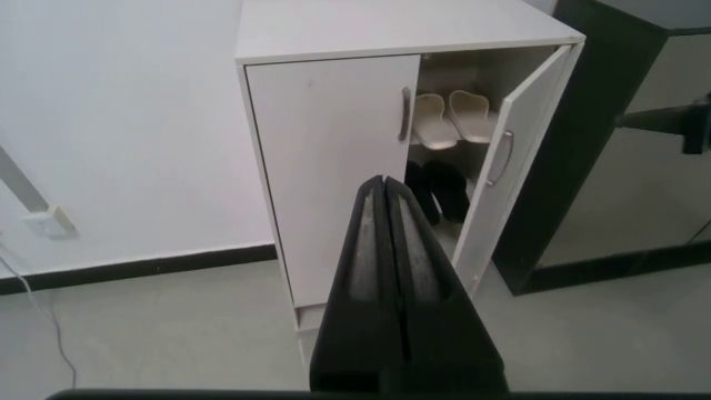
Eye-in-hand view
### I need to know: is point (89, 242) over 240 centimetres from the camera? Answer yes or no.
no

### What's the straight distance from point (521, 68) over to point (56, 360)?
139.4 centimetres

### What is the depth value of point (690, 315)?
115.9 centimetres

